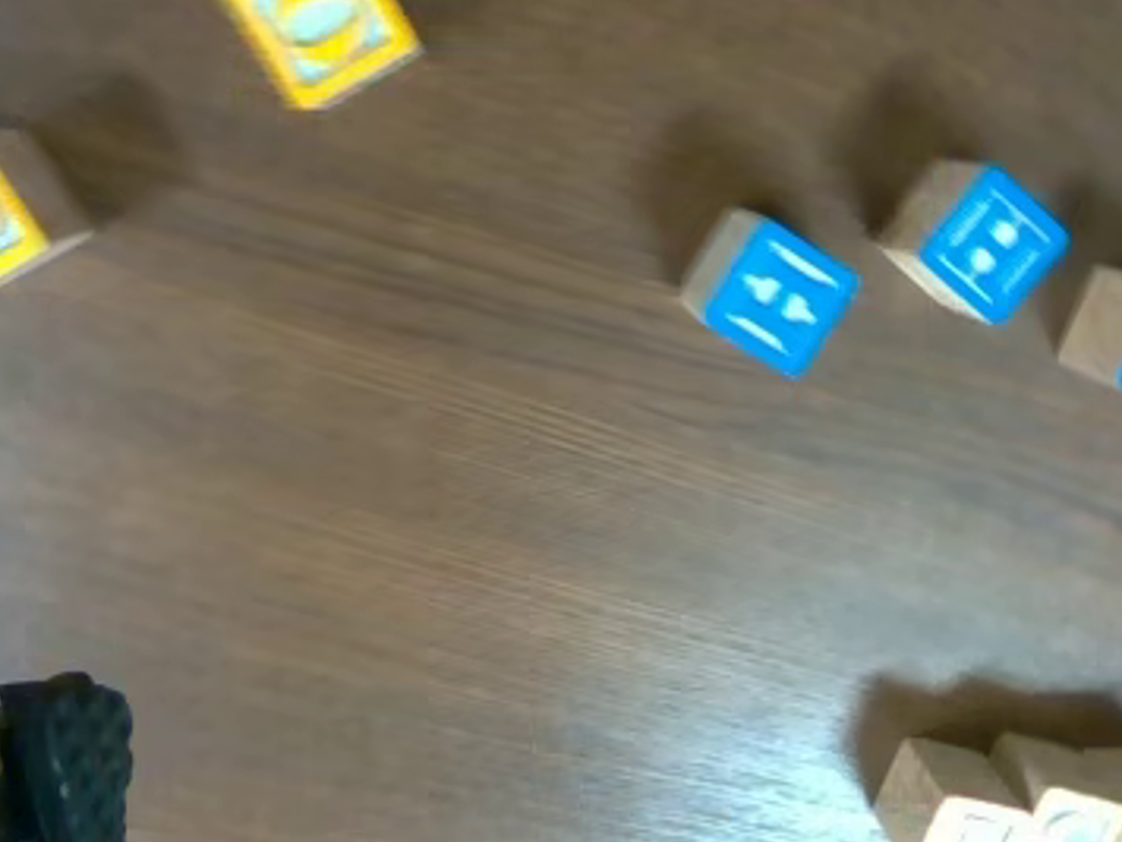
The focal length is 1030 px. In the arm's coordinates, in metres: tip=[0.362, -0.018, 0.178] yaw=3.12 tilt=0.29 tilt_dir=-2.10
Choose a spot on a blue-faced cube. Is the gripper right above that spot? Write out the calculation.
Blue-faced cube: pixel (767, 294)
Going straight down, the gripper lands at: (527, 347)
Error right in the image ≈ 0.058 m
Error up in the image ≈ 0.018 m
Image right, in the arm's axes = (cos(yaw), sin(yaw)) = (cos(3.12), sin(3.12)) = (-1.000, 0.022)
Image up, in the arm's axes = (-sin(yaw), cos(yaw)) = (-0.022, -1.000)
Move = error right × image right + error up × image up = 0.058 × (-1.000, 0.022) + 0.018 × (-0.022, -1.000) = (-0.058, -0.017) m
Goal = tip + move = (0.362, -0.018) + (-0.058, -0.017) = (0.304, -0.035) m
Length of the move = √((-0.058)² + (-0.017)²) = 0.060 m
Lined up (within 0.02 m)? 0.060 ≥ 0.02, so no
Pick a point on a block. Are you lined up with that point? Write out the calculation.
Block: pixel (310, 4)
Going straight down, the gripper lands at: (527, 347)
Error right in the image ≈ -0.048 m
Error up in the image ≈ 0.083 m
Image right, in the arm's axes = (cos(yaw), sin(yaw)) = (cos(3.12), sin(3.12)) = (-1.000, 0.022)
Image up, in the arm's axes = (-sin(yaw), cos(yaw)) = (-0.022, -1.000)
Move = error right × image right + error up × image up = -0.048 × (-1.000, 0.022) + 0.083 × (-0.022, -1.000) = (0.046, -0.084) m
Goal = tip + move = (0.362, -0.018) + (0.046, -0.084) = (0.408, -0.102) m
Length of the move = √(0.046² + (-0.084)²) = 0.096 m
Lined up (within 0.02 m)? 0.096 ≥ 0.02, so no
